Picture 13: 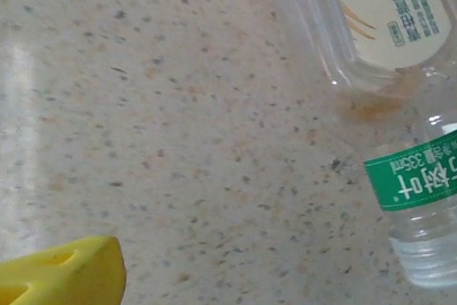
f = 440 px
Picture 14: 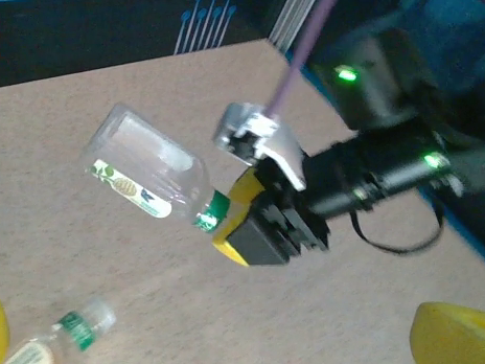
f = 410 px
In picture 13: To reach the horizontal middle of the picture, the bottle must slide left.
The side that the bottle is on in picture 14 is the left.
